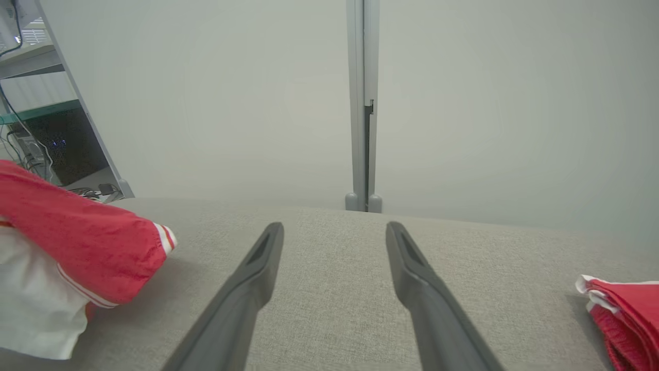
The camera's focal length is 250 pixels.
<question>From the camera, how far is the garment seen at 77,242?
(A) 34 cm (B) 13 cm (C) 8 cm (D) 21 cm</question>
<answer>(D)</answer>
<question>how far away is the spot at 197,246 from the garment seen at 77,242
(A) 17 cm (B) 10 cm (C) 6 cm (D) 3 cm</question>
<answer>(A)</answer>
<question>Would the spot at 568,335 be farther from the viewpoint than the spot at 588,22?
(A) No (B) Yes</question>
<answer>(A)</answer>
